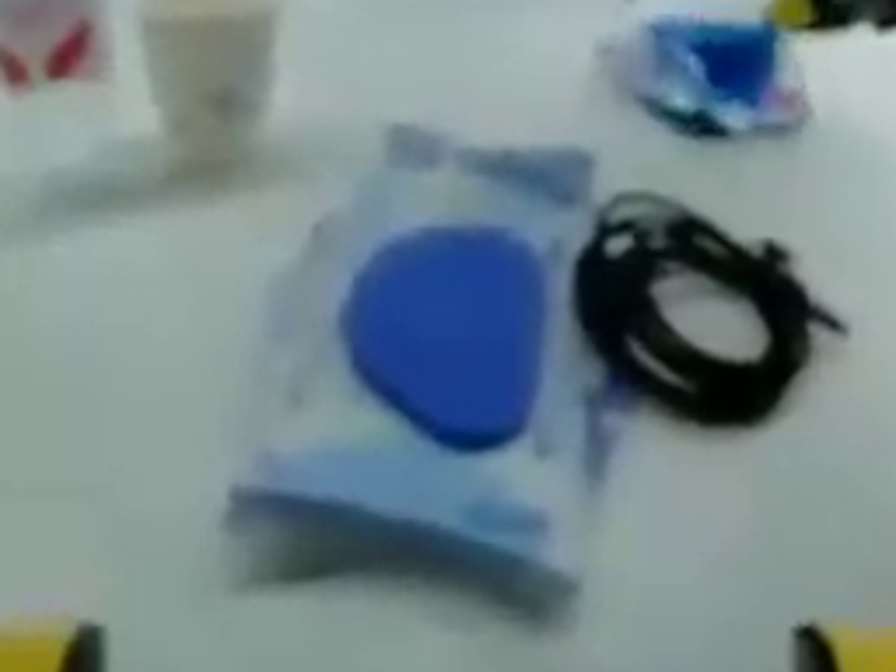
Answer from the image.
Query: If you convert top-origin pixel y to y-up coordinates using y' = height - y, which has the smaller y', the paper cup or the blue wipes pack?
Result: the blue wipes pack
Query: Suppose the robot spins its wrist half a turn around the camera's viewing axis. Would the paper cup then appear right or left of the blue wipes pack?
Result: right
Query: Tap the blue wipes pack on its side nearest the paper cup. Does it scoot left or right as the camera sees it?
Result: right
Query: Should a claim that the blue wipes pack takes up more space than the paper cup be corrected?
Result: no
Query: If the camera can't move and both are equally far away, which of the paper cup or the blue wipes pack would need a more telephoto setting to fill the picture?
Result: the paper cup
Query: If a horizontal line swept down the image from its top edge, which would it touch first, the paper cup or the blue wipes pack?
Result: the paper cup
